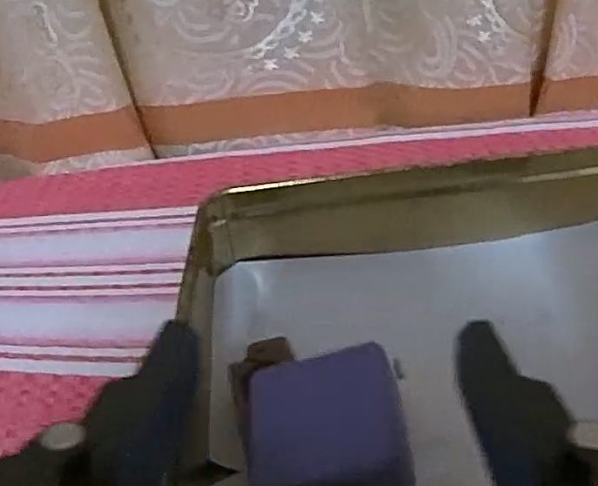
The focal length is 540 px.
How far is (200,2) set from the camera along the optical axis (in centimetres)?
28.9

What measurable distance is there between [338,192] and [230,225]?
0.046 m

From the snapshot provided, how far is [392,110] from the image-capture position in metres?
0.348

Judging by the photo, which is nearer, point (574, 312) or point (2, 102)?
point (574, 312)

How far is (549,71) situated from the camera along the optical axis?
1.070 ft

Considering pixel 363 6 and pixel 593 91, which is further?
pixel 593 91

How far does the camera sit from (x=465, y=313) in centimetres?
20.5

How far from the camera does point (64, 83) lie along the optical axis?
0.308 meters

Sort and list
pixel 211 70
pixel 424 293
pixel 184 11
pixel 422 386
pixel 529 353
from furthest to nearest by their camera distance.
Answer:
pixel 211 70 → pixel 184 11 → pixel 424 293 → pixel 529 353 → pixel 422 386

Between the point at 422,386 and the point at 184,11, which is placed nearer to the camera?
the point at 422,386

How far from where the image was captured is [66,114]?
323 millimetres

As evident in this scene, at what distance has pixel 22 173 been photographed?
361 mm

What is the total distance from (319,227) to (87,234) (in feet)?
0.467

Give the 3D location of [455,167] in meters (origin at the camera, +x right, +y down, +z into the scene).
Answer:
(0.066, -0.031, 0.216)

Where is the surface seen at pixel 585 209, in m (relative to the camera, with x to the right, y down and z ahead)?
(0.138, -0.014, 0.231)

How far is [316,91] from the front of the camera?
33.1 centimetres

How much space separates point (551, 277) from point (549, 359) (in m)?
0.045

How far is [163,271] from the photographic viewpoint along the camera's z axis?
0.256m

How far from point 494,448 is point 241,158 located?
0.275 metres

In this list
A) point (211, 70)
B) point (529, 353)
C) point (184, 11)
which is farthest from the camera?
point (211, 70)

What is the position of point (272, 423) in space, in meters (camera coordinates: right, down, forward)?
(-0.007, 0.046, 0.130)

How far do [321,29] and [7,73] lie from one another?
21.0cm

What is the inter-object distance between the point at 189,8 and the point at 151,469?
0.275 metres
